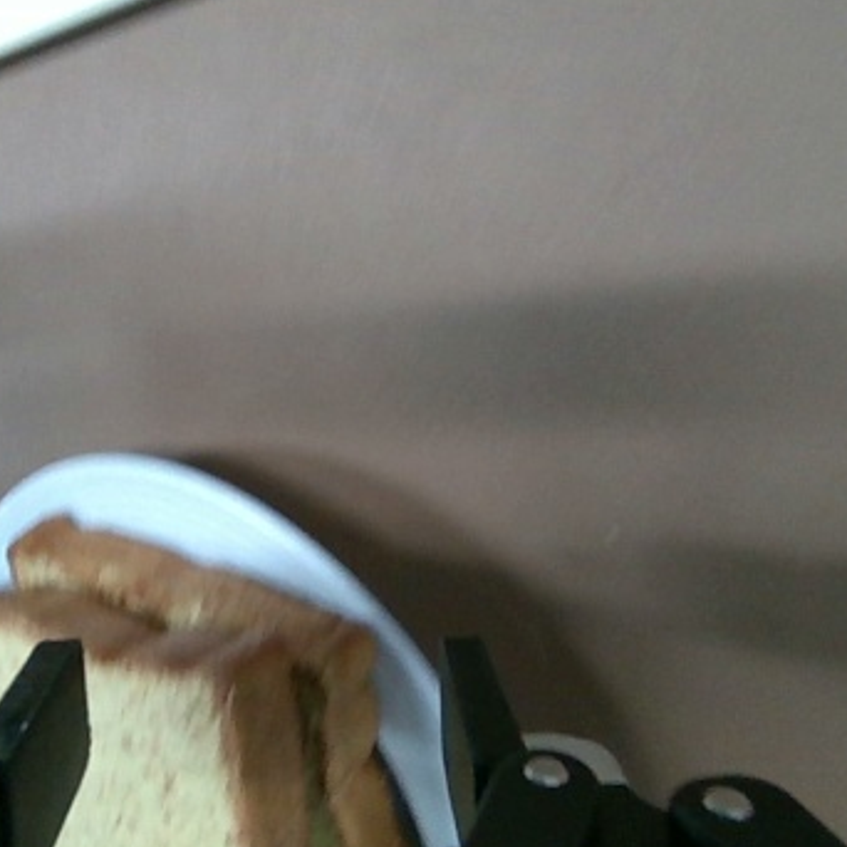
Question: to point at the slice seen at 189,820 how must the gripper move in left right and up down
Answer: Left 19 millimetres, then down 56 millimetres.

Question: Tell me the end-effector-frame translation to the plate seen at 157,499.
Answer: Left 32 millimetres, then up 5 millimetres, then forward 87 millimetres.

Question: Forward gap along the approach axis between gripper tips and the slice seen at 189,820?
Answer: 43 millimetres.

